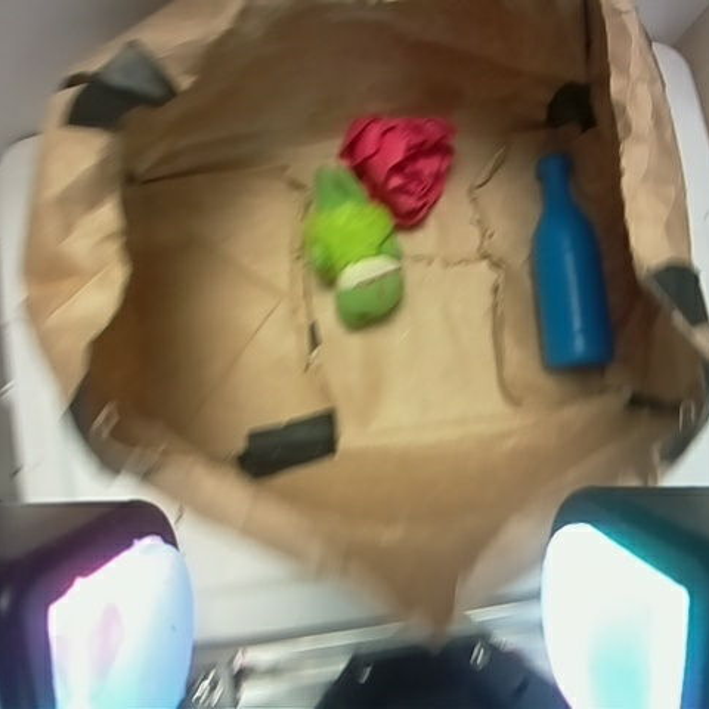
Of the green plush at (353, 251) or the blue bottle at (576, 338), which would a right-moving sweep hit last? The blue bottle.
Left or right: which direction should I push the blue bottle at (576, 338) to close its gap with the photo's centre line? Left.
